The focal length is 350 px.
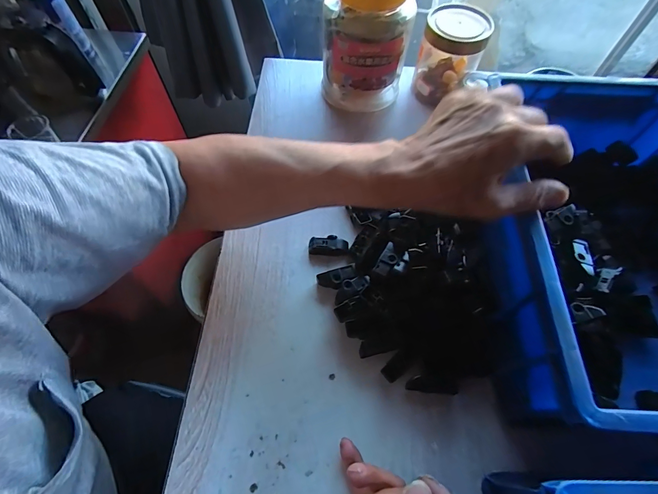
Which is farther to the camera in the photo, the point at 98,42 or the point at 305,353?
the point at 98,42

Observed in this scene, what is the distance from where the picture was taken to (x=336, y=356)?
13.91 inches

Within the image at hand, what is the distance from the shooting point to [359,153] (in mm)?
293

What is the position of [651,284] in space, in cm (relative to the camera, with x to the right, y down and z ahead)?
(35.5, 4.1, 38.0)

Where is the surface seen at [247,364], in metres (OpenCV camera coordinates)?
(-0.083, 0.119, 0.349)

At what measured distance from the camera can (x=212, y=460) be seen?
12.17 inches

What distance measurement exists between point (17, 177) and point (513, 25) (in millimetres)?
2469

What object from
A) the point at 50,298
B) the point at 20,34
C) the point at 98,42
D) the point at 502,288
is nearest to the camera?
the point at 50,298

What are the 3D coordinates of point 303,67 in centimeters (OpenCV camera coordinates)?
(-4.1, -29.0, 55.8)

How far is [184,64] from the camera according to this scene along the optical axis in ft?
2.22

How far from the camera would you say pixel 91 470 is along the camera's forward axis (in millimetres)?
333

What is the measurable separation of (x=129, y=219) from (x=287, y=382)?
206 millimetres

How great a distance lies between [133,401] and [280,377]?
316mm

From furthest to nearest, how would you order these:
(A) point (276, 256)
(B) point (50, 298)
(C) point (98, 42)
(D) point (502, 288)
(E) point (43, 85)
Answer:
(C) point (98, 42) → (E) point (43, 85) → (A) point (276, 256) → (D) point (502, 288) → (B) point (50, 298)

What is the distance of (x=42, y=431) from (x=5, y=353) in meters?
0.07

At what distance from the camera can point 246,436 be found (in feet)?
1.04

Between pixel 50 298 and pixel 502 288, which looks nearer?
pixel 50 298

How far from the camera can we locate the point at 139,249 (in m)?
0.29

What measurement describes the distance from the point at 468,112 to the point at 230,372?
0.32 m

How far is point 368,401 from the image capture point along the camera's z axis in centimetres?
33.2

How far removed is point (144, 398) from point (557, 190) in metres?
0.59

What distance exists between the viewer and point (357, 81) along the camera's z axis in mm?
478

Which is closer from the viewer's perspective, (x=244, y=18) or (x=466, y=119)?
(x=466, y=119)
